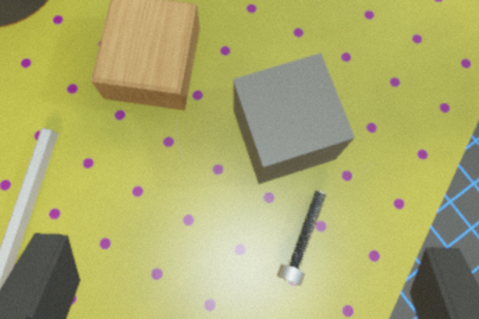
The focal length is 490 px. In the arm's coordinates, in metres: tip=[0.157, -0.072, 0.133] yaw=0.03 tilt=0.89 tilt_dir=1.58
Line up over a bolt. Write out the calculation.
Bolt: pixel (302, 241)
Going straight down, the gripper lands at: (242, 266)
Offset right in the picture ≈ 0.021 m
Offset up in the picture ≈ 0.009 m
Picture right, in the arm's axes = (cos(yaw), sin(yaw)) = (cos(0.03), sin(0.03)) = (1.000, 0.030)
Picture up, in the arm's axes = (-sin(yaw), cos(yaw)) = (-0.030, 1.000)
Move = offset right * picture right + offset up * picture up = 0.021 * (1.000, 0.030) + 0.009 * (-0.030, 1.000) = (0.021, 0.010) m
Target = tip + move = (0.157, -0.072) + (0.021, 0.010) = (0.178, -0.062) m
Distance to move = sqrt(0.021^2 + 0.010^2) = 0.023 m
Lined up before moving (within 0.02 m)? 0.023 >= 0.02, so no
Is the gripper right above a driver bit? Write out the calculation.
Driver bit: pixel (21, 213)
Going straight down, the gripper lands at: (242, 266)
Offset right in the picture ≈ -0.081 m
Offset up in the picture ≈ 0.015 m
Picture right, in the arm's axes = (cos(yaw), sin(yaw)) = (cos(0.03), sin(0.03)) = (1.000, 0.030)
Picture up, in the arm's axes = (-sin(yaw), cos(yaw)) = (-0.030, 1.000)
Move = offset right * picture right + offset up * picture up = -0.081 * (1.000, 0.030) + 0.015 * (-0.030, 1.000) = (-0.081, 0.013) m
Target = tip + move = (0.157, -0.072) + (-0.081, 0.013) = (0.076, -0.059) m
Distance to move = sqrt((-0.081)^2 + 0.013^2) = 0.082 m
Lined up (within 0.02 m)? 0.082 >= 0.02, so no
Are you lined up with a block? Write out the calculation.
Block: pixel (290, 117)
Going straight down, the gripper lands at: (242, 266)
Offset right in the picture ≈ 0.013 m
Offset up in the picture ≈ 0.048 m
Picture right, in the arm's axes = (cos(yaw), sin(yaw)) = (cos(0.03), sin(0.03)) = (1.000, 0.030)
Picture up, in the arm's axes = (-sin(yaw), cos(yaw)) = (-0.030, 1.000)
Move = offset right * picture right + offset up * picture up = 0.013 * (1.000, 0.030) + 0.048 * (-0.030, 1.000) = (0.012, 0.048) m
Target = tip + move = (0.157, -0.072) + (0.012, 0.048) = (0.169, -0.024) m
Distance to move = sqrt(0.012^2 + 0.048^2) = 0.049 m
Lined up (within 0.02 m)? 0.049 >= 0.02, so no
